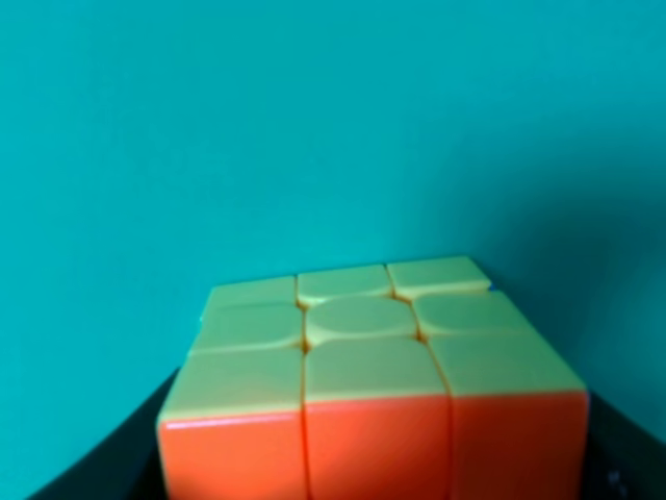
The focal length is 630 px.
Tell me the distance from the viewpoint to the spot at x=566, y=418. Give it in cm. 8.0 cm
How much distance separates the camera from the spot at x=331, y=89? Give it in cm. 12.4 cm
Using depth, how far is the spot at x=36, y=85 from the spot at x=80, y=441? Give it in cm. 7.7 cm
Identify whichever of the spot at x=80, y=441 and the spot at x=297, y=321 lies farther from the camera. The spot at x=80, y=441
